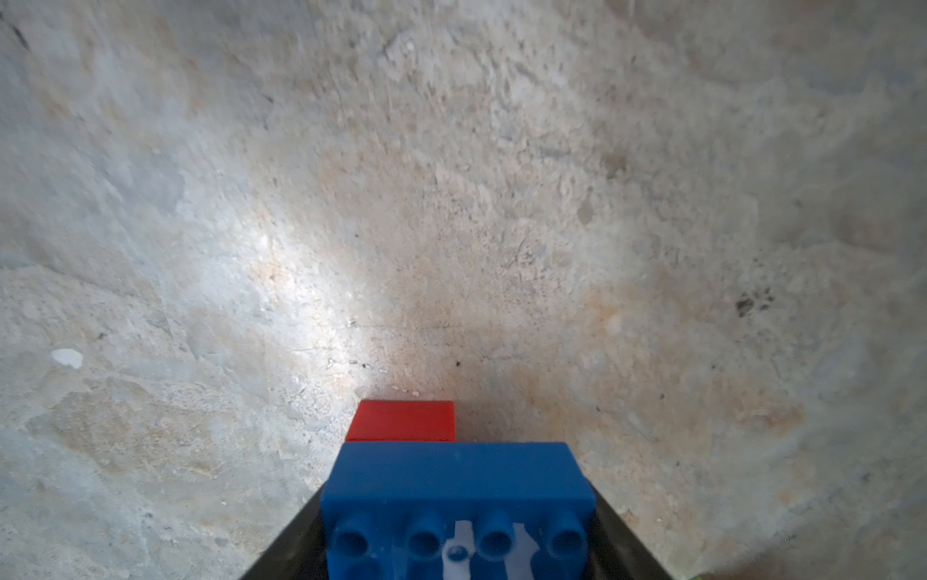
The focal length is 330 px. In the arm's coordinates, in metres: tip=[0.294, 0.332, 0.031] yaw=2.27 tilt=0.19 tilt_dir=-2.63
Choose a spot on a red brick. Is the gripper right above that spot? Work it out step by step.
Red brick: pixel (404, 420)
Going straight down, the gripper lands at: (452, 491)
Gap right in the image ≈ -0.015 m
Gap up in the image ≈ 0.014 m
Image right, in the arm's axes = (cos(yaw), sin(yaw)) = (cos(2.27), sin(2.27)) = (-0.644, 0.765)
Image up, in the arm's axes = (-sin(yaw), cos(yaw)) = (-0.765, -0.644)
Move = gap right × image right + gap up × image up = -0.015 × (-0.644, 0.765) + 0.014 × (-0.765, -0.644) = (-0.001, -0.020) m
Target = tip + move = (0.294, 0.332) + (-0.001, -0.020) = (0.293, 0.312) m
Distance to move = √((-0.001)² + (-0.020)²) = 0.02002 m
Lined up (within 0.02 m)? 0.02002 ≥ 0.02, so no
